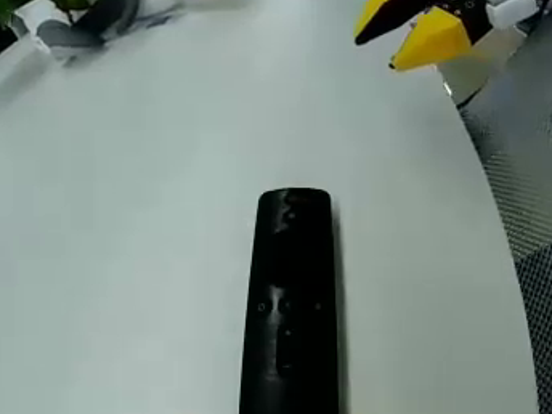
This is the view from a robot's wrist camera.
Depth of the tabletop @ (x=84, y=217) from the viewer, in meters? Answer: It's 0.199 meters away.
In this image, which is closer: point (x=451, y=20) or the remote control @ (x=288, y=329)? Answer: I'd say the remote control @ (x=288, y=329).
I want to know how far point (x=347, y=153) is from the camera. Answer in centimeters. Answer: The depth is 21.6 centimeters.
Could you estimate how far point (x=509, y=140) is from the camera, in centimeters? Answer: 20.8 centimeters from the camera.
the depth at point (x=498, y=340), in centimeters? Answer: I'd estimate 12.8 centimeters.
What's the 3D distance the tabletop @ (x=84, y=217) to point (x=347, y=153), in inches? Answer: 7.0 inches
